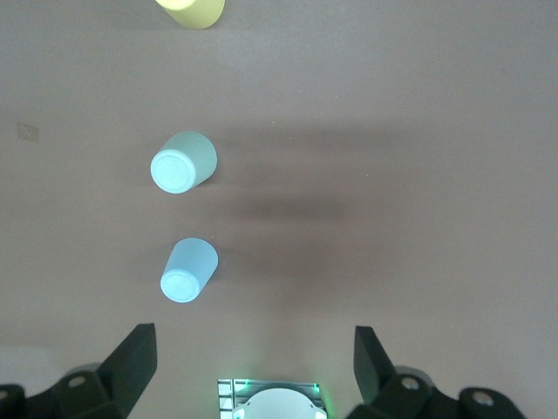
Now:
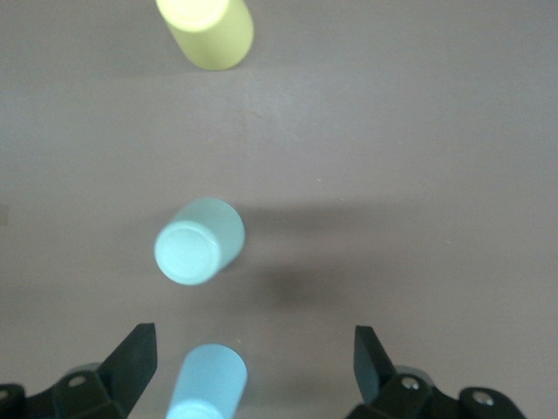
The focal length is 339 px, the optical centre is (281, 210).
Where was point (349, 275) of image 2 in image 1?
[293, 194]
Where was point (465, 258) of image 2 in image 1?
[378, 187]
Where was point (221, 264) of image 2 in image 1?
[197, 181]
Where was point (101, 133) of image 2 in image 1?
[106, 74]
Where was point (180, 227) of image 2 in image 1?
[167, 153]
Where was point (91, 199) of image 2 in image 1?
[101, 126]
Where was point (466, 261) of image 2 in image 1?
[378, 189]
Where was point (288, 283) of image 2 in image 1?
[248, 197]
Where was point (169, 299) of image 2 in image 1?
[162, 204]
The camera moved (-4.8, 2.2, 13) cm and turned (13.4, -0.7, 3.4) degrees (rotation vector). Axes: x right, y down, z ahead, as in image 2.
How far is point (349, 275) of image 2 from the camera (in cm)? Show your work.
Match in image 1: (293, 194)
Lens distortion: small
With the camera's turn undone = (293, 194) rotated by (-13.4, 0.7, -3.4) degrees = (299, 273)
Shift in x = 299 - 349 = -50 px
Pixels from centre = 299 - 281 = 18 px
Depth = (focal length * move right - pixels from centre * move ahead) / shift = (339 * (-4.8) - 18 * 13) / (-50) = (-1627.2 - 234) / (-50) = -1861.2 / (-50) = 37.2 cm
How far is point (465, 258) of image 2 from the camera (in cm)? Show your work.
Match in image 1: (378, 187)
Lens distortion: small
With the camera's turn undone = (378, 187) rotated by (-13.4, 0.7, -3.4) degrees = (384, 261)
Shift in x = 384 - 465 = -81 px
Pixels from centre = 384 - 281 = 103 px
Depth = (focal length * move right - pixels from centre * move ahead) / shift = (339 * (-4.8) - 103 * 13) / (-81) = (-1627.2 - 1339) / (-81) = -2966.2 / (-81) = 36.6 cm
